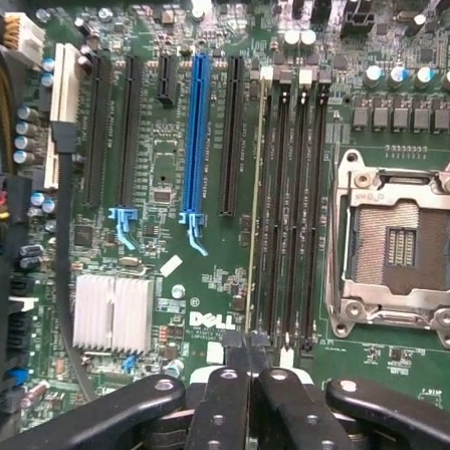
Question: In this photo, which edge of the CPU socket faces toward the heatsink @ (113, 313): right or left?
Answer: left

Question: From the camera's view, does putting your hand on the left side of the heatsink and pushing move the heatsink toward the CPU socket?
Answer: yes

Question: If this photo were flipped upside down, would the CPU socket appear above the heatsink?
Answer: no

